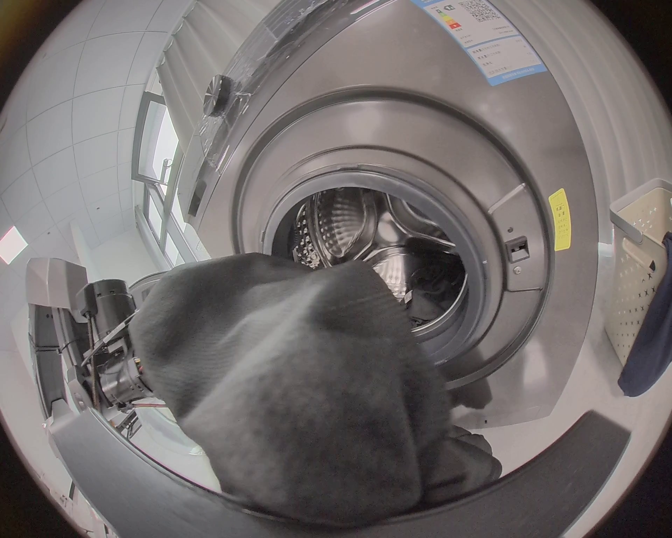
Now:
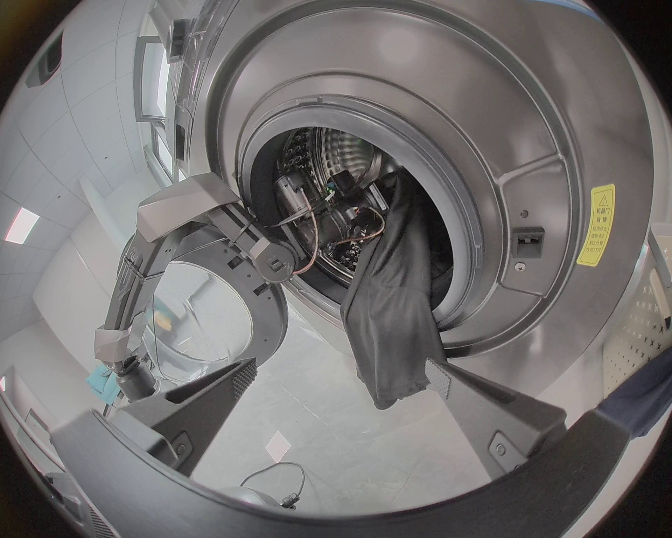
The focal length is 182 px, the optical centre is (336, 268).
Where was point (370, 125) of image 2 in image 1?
[399, 186]
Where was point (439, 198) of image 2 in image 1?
[451, 232]
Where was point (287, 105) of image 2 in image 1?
[328, 171]
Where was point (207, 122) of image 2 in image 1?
[237, 181]
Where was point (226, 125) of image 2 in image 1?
[256, 186]
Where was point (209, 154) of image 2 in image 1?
[231, 212]
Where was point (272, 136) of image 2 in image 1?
[309, 196]
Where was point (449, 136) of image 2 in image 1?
[452, 188]
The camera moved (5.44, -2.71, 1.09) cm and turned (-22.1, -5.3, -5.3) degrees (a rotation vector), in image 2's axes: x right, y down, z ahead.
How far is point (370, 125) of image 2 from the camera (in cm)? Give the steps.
Match in image 1: (399, 186)
Lens distortion: too large to triangulate
Depth by eye ≈ 9.3 cm
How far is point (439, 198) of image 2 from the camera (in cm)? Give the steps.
Match in image 1: (451, 232)
Lens distortion: too large to triangulate
Depth by eye ≈ 10.3 cm
